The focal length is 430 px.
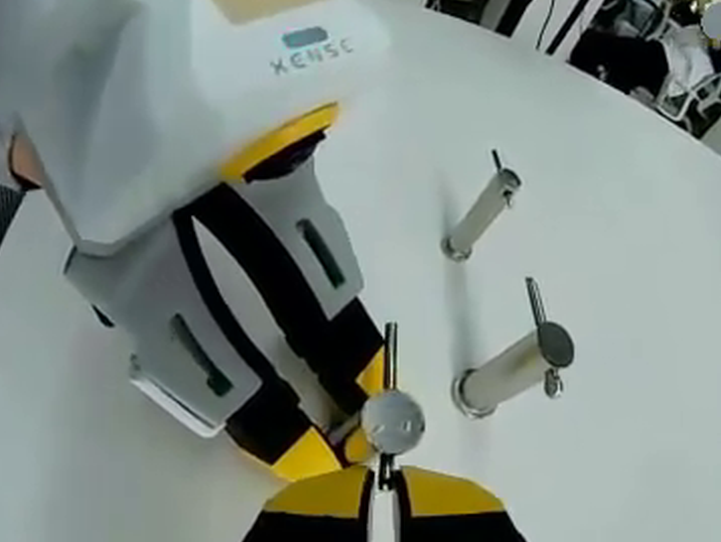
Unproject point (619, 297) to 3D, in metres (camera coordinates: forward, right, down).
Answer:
(0.269, 0.187, 0.018)

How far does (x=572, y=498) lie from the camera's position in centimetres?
17.9

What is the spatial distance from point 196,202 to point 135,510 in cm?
12.0

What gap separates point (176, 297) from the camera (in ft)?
0.35

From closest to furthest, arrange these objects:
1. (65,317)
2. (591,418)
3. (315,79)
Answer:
(315,79), (65,317), (591,418)

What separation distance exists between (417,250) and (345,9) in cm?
17.8

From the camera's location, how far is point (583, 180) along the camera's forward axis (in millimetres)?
334

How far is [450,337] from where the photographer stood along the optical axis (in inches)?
8.33

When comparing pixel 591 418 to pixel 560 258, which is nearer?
pixel 591 418

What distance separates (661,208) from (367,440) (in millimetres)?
417

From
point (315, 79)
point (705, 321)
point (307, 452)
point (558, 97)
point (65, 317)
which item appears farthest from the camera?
point (558, 97)

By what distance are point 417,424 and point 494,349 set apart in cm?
11.1

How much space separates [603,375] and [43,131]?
28.2cm

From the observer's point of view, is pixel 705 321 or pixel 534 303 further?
pixel 705 321

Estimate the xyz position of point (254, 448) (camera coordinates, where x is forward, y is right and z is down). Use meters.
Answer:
(0.124, -0.033, 0.056)

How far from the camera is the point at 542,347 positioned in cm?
14.3

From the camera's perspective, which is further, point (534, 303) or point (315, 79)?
point (534, 303)

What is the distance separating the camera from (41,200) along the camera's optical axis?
0.19 metres

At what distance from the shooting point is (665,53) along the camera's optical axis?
63.41 inches

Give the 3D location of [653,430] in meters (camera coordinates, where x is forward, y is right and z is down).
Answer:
(0.216, 0.191, 0.102)

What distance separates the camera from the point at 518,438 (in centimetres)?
19.1

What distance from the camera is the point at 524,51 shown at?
0.47 meters

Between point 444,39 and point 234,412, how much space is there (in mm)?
431
